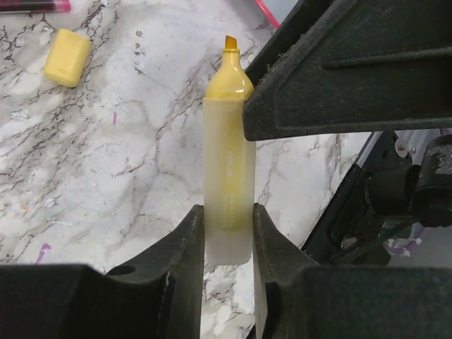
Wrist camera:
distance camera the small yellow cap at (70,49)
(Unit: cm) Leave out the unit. 23.0
